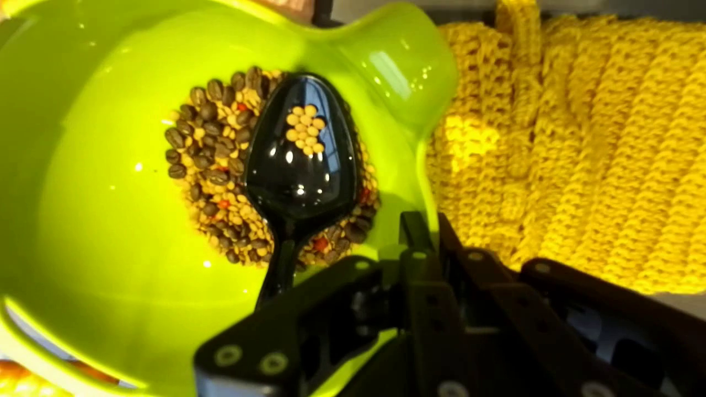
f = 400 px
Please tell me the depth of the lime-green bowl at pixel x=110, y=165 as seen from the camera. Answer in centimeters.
approximately 21.0 centimetres
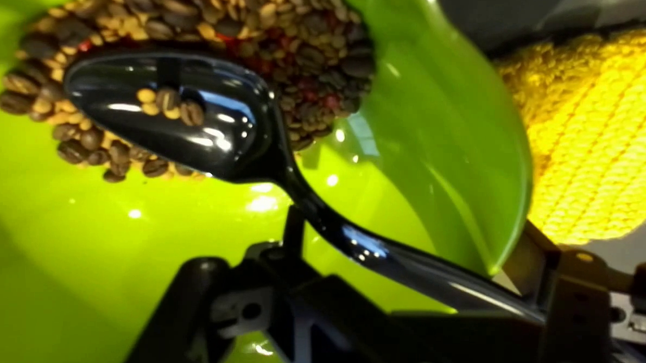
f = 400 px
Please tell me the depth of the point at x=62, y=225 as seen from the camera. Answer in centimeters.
approximately 18.3 centimetres
